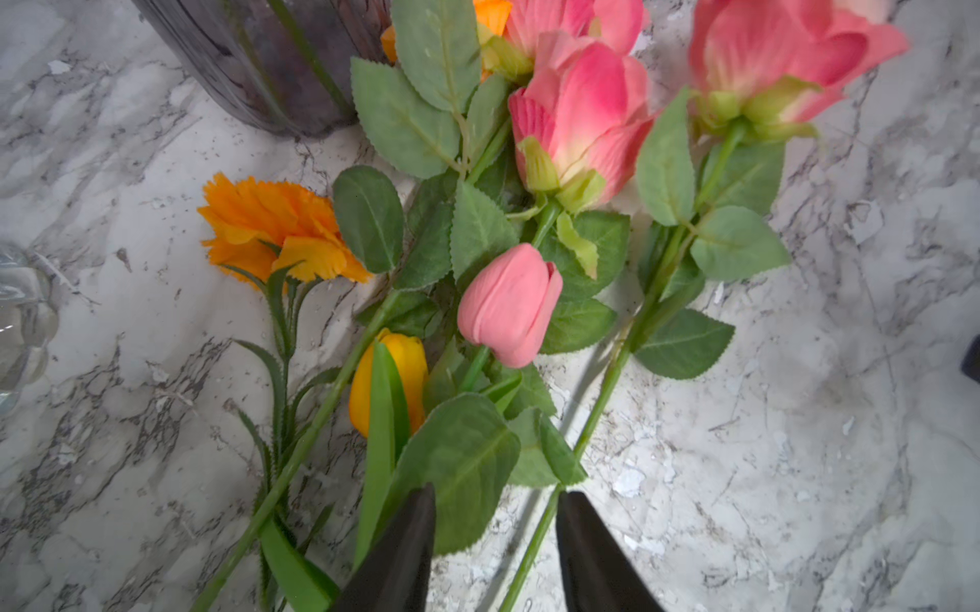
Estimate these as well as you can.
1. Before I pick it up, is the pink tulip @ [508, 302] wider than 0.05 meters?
no
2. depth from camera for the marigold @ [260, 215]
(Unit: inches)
about 5.6 inches
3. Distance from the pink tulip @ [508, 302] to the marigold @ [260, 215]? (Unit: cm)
about 10.9 centimeters
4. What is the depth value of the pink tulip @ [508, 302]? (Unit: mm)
about 128 millimeters
